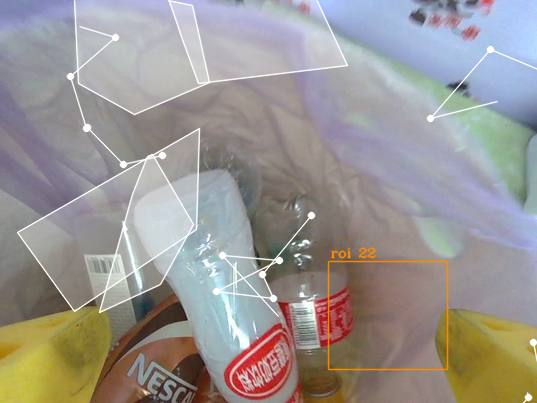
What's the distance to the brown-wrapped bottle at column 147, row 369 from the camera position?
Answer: 18 centimetres
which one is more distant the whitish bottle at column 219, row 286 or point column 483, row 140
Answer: Point column 483, row 140
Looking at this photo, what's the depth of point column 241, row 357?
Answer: 16 centimetres
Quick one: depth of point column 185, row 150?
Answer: 21 centimetres
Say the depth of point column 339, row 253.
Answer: 23 centimetres
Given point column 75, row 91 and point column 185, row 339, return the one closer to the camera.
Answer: Point column 75, row 91
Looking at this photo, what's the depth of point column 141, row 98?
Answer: 16 centimetres
